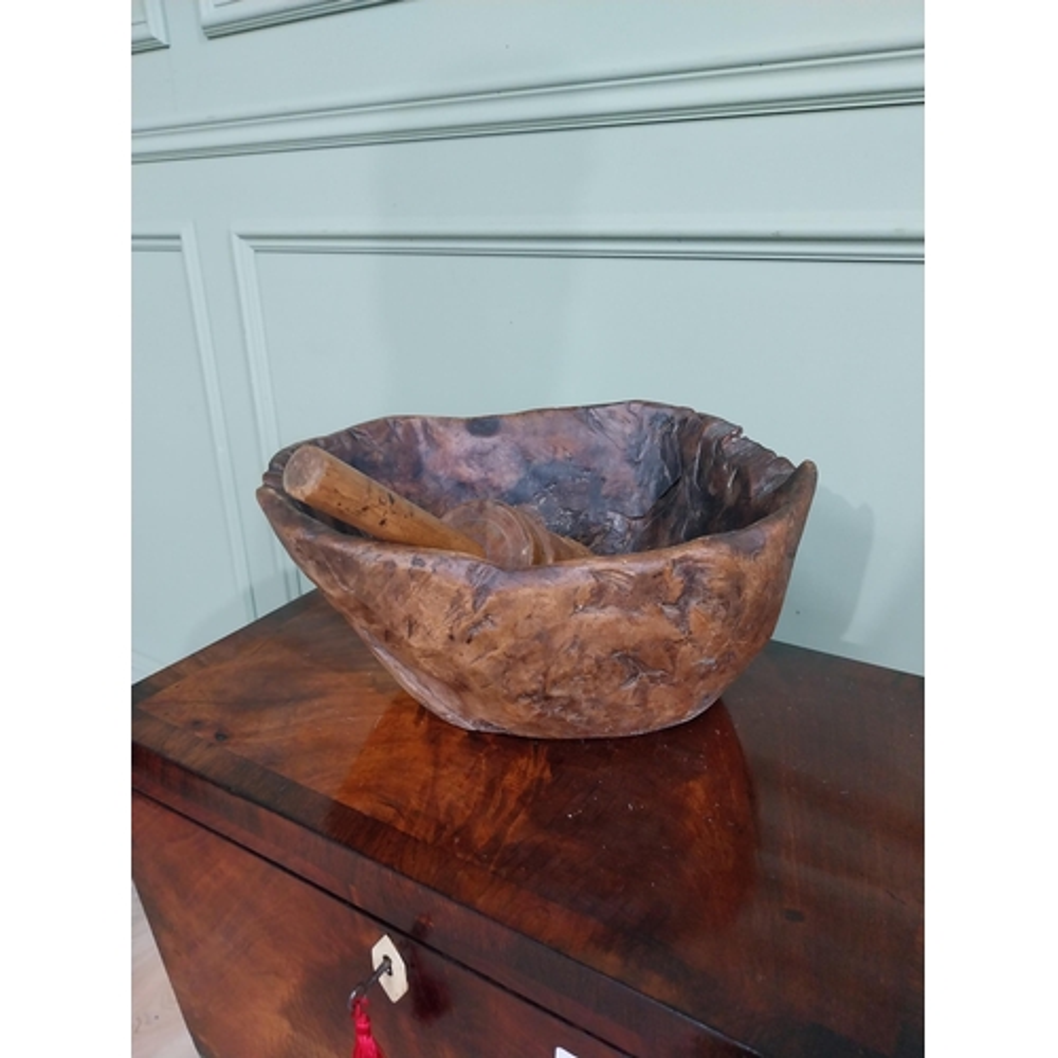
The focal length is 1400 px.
Query: Not the pixel distance, the real one: how far is the wooden pestle near column 415, row 521 from the burl wood bowl near column 563, row 614?
Result: It comes to 5.9 inches.
Query: Quick check: how far is the spot at column 695, row 819 from the spot at column 697, row 750?
Result: That's roughly 3.0 inches.
Query: Would the burl wood bowl near column 563, row 614 be more than 73 inches from the camera in this shot? Answer yes or no.
Result: No
Query: Please report the distance between the lens and the spot at column 697, row 750.
Result: Somewhere near 40.4 inches.
Query: Which is farther away in this picture, the spot at column 695, row 819 or the spot at column 312, row 692?
Result: Farther: the spot at column 312, row 692
